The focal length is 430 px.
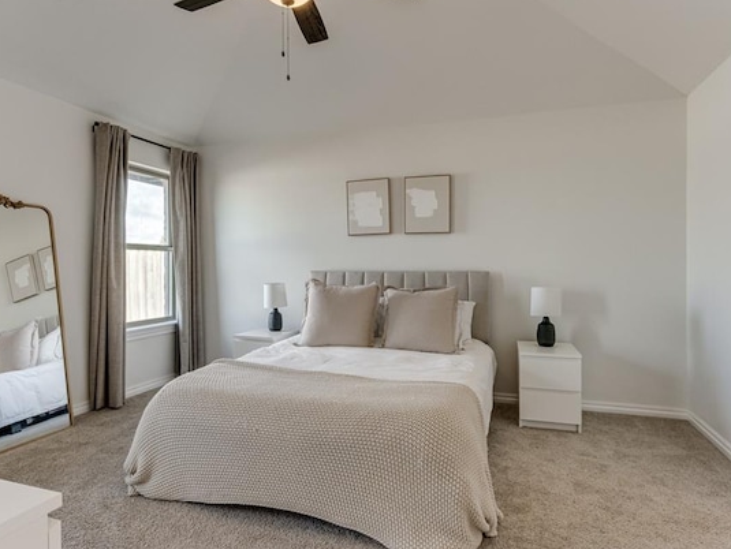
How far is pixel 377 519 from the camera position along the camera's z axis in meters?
1.92

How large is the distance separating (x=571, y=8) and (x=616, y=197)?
1.50 m

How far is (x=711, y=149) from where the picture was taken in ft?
10.1

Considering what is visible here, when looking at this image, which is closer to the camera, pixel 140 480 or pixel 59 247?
pixel 140 480

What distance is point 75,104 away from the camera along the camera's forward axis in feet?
11.6

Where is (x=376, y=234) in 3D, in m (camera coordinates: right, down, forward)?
(0.10, -0.40, 4.23)

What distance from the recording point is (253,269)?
4.71m

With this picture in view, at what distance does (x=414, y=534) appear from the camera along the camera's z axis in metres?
1.86

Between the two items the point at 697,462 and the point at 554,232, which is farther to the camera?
the point at 554,232

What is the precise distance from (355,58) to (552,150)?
6.09 ft

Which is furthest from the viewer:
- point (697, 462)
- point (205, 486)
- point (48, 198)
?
point (48, 198)

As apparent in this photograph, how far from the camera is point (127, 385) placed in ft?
13.4

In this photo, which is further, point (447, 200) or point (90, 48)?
point (447, 200)

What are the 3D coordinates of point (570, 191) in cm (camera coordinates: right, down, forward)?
(174, -71, 371)

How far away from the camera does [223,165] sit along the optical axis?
480 centimetres

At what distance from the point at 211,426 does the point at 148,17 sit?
291cm

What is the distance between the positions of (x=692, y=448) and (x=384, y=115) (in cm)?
352

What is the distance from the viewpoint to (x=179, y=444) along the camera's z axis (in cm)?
226

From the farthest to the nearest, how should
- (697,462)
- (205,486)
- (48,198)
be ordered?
(48,198), (697,462), (205,486)

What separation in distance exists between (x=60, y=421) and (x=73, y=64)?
272 centimetres

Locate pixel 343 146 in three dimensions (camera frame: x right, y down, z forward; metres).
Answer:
(-0.22, -1.29, 4.35)

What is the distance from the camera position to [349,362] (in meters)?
2.92

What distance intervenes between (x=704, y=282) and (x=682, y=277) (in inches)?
12.1
